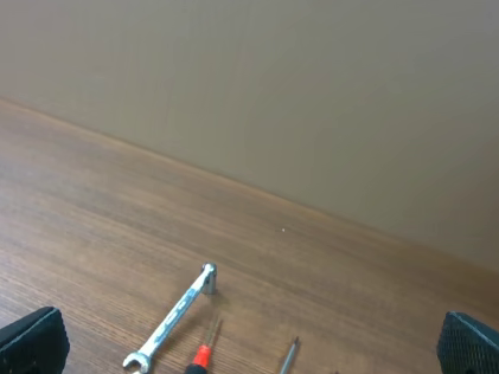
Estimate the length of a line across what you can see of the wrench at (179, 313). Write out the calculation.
Actual size ≈ 11.4 cm
Edge pixels: (135, 367), (216, 270)
Size in the image = sqrt((216 - 135)^2 + (367 - 270)^2) = 126 px
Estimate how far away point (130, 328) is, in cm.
32.7
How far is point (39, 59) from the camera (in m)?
0.684
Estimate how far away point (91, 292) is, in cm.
35.2
